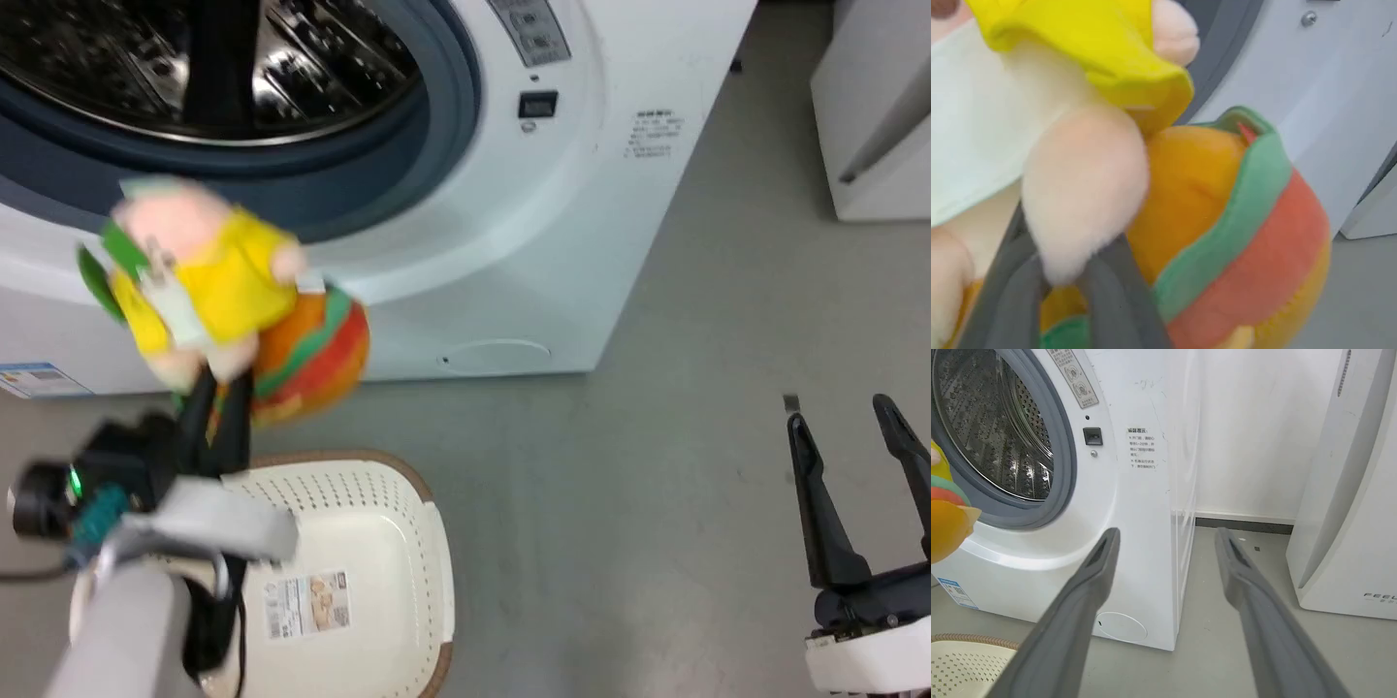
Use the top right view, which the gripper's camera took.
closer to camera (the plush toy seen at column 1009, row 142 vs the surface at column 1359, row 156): the plush toy seen at column 1009, row 142
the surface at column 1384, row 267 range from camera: 78cm
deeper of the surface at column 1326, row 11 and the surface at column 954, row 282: the surface at column 1326, row 11
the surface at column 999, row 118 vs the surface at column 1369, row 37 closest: the surface at column 999, row 118
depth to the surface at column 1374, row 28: 26cm
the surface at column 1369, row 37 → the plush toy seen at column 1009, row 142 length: 25cm
